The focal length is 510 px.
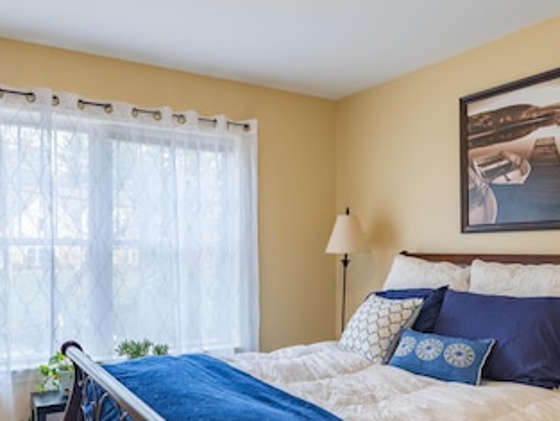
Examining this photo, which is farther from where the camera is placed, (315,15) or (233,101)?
(233,101)

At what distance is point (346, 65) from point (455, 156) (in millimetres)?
954

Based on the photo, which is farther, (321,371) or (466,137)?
(466,137)

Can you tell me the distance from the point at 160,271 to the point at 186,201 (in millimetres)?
518

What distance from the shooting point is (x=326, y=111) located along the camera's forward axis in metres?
4.36

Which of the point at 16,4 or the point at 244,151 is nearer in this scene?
the point at 16,4

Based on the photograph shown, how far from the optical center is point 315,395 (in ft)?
6.65

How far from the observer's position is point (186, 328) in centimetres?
342

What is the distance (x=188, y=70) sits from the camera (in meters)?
3.61

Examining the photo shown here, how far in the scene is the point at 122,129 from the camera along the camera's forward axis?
3.26 meters

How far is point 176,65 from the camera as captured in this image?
350cm

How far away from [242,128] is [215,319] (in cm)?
141

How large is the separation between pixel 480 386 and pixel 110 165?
7.86 feet

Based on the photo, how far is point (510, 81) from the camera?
3157 millimetres

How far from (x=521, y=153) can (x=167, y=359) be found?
2274 millimetres

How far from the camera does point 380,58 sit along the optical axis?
3504 millimetres

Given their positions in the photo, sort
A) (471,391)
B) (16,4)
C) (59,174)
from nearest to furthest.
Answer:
1. (471,391)
2. (16,4)
3. (59,174)

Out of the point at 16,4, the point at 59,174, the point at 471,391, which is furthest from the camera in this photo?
the point at 59,174

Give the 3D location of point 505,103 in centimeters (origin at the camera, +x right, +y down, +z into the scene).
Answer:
(130, -62, 317)

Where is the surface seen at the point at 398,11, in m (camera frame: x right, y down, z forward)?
(0.61, -1.06, 2.84)

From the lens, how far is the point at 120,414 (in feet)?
5.71

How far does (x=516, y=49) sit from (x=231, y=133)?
1841mm

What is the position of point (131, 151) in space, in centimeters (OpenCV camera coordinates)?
(-100, -39, 328)
